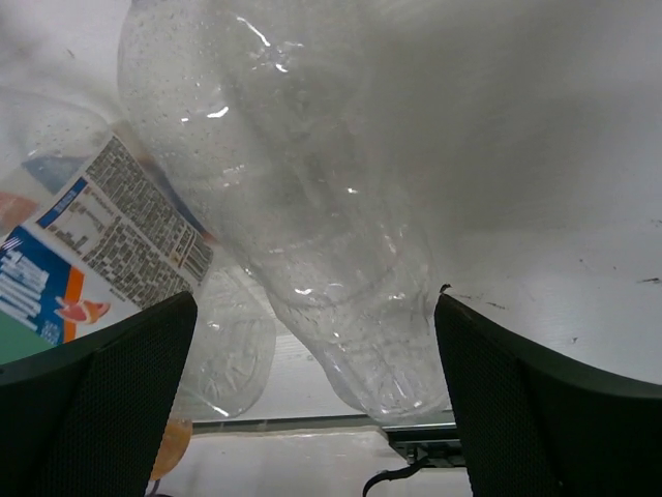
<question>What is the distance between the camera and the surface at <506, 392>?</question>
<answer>8.7 cm.</answer>
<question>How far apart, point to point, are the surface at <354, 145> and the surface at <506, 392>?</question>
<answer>9.6 cm.</answer>
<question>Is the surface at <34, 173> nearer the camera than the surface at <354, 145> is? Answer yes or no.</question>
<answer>No.</answer>
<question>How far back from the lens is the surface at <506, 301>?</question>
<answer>20.6 cm.</answer>
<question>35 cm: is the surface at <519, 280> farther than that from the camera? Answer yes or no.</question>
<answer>No.</answer>
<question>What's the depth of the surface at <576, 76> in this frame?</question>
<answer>11.9 cm.</answer>
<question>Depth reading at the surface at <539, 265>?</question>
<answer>18.3 cm.</answer>
